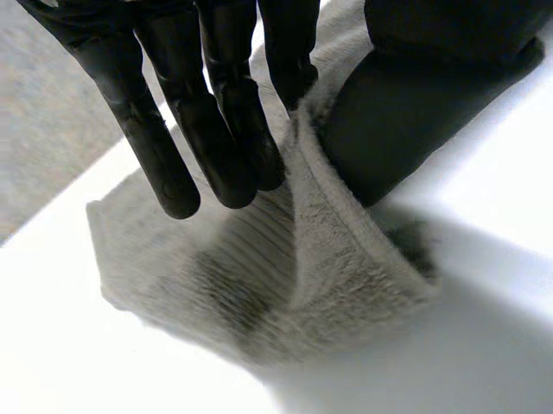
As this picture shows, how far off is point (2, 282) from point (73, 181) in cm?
26.0

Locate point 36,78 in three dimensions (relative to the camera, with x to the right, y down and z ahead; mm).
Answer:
(-415, -226, 579)

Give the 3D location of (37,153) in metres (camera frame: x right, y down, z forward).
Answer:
(-0.435, -0.102, 0.610)

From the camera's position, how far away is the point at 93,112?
0.635m

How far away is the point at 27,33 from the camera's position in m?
0.556

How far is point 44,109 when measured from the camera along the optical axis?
59.6 centimetres

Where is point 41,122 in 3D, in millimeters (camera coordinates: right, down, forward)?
(-421, -155, 599)

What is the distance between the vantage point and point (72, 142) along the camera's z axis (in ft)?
2.071

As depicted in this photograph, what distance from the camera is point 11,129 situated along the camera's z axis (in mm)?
582

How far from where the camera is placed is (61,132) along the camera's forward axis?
0.619 meters

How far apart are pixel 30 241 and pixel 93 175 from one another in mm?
139

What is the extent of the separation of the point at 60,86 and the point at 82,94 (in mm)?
36

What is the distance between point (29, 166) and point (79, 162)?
79mm

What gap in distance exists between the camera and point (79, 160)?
2.119 ft

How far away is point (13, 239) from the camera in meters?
0.580

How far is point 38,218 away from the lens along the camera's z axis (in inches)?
22.97
